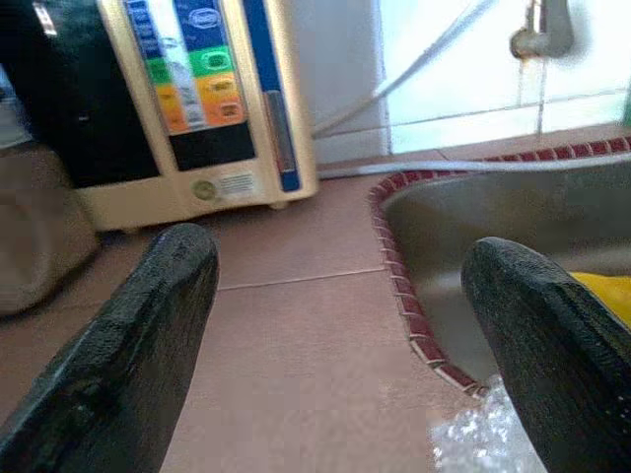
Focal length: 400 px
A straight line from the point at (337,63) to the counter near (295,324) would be 343 mm long.
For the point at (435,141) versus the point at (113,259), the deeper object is the point at (435,141).
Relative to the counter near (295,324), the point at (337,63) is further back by 222 mm.
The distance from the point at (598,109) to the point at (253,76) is 442 mm.
